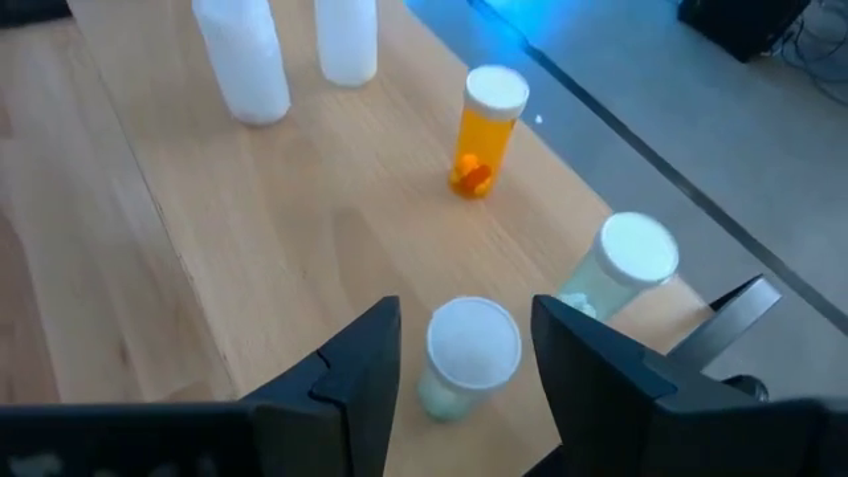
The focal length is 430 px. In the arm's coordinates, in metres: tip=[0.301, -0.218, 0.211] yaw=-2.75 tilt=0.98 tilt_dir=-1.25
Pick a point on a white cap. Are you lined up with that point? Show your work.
White cap: at (472, 330)
Spot straight below the gripper: (466, 328)
Gap right in the image ≈ 0.002 m
Gap up in the image ≈ 0.000 m
Image right, in the arm's axes = (cos(yaw), sin(yaw)) = (cos(-2.75), sin(-2.75)) = (-0.924, -0.382)
Image up, in the arm's axes = (-sin(yaw), cos(yaw)) = (0.382, -0.924)
Move = gap right × image right + gap up × image up = 0.002 × (-0.924, -0.382) + 0.000 × (0.382, -0.924) = (-0.002, -0.001) m
Goal = tip + move = (0.301, -0.218) + (-0.002, -0.001) = (0.299, -0.219) m
Distance to move = √((-0.002)² + (-0.001)²) = 0.002 m
Lined up (within 0.02 m)? 0.002 < 0.02, so yes
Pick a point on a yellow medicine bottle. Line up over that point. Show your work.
Yellow medicine bottle: at (496, 85)
Spot straight below the gripper: (466, 328)
Gap right in the image ≈ 0.016 m
Gap up in the image ≈ 0.105 m
Image right, in the arm's axes = (cos(yaw), sin(yaw)) = (cos(-2.75), sin(-2.75)) = (-0.924, -0.382)
Image up, in the arm's axes = (-sin(yaw), cos(yaw)) = (0.382, -0.924)
Move = gap right × image right + gap up × image up = 0.016 × (-0.924, -0.382) + 0.105 × (0.382, -0.924) = (0.025, -0.103) m
Goal = tip + move = (0.301, -0.218) + (0.025, -0.103) = (0.326, -0.321) m
Distance to move = √(0.025² + (-0.103)²) = 0.106 m
Lined up before moving (within 0.02 m)? 0.106 ≥ 0.02, so no
